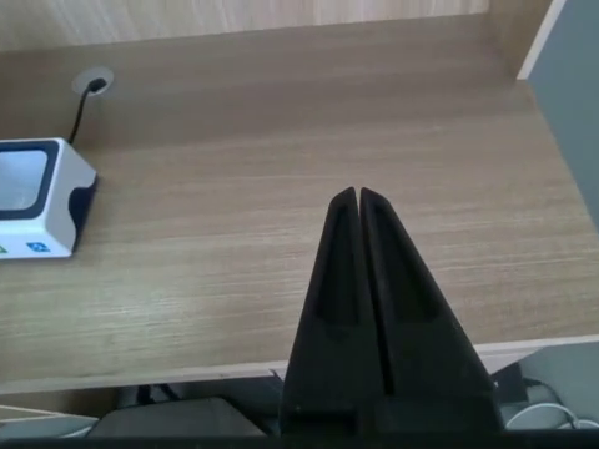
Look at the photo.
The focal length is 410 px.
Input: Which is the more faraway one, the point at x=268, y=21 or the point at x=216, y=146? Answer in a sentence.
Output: I'd go with the point at x=268, y=21.
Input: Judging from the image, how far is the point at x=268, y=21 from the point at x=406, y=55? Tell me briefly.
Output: roughly 8.2 inches
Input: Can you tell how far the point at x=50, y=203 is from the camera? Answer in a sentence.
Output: That's 16.6 inches.
